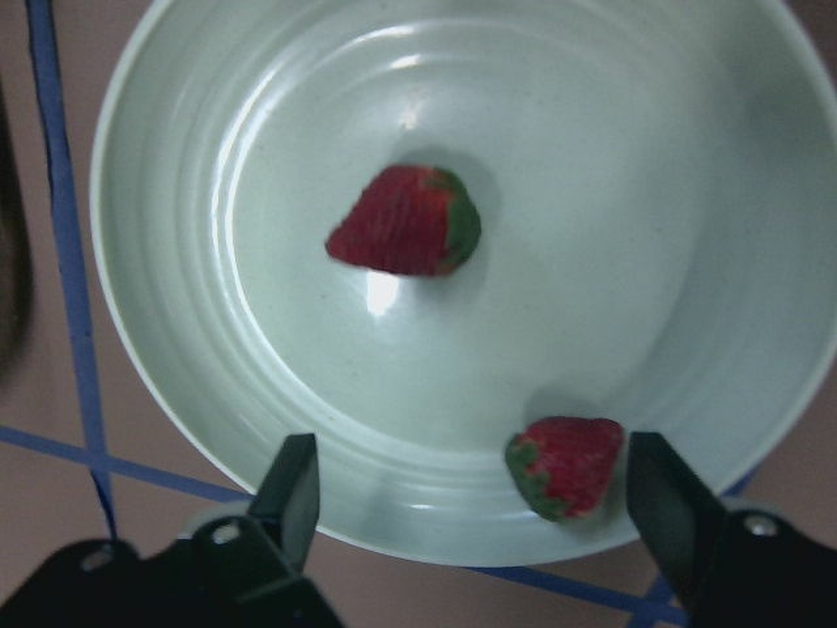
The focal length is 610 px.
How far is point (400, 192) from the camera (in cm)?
15.5
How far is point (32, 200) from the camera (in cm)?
19.9
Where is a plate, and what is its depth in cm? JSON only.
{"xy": [641, 147], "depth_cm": 15.1}
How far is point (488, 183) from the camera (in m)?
0.164
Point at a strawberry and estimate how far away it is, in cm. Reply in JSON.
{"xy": [413, 221], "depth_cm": 15.5}
